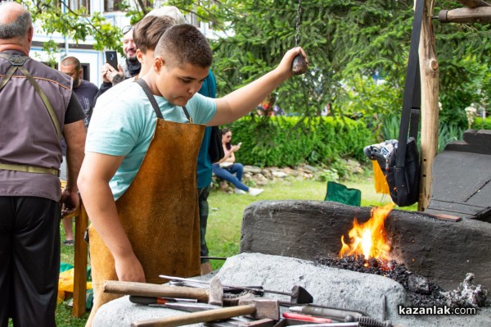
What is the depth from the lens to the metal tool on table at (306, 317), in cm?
224.6
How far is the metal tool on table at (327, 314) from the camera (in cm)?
228.3
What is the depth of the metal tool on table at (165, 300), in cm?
237.7
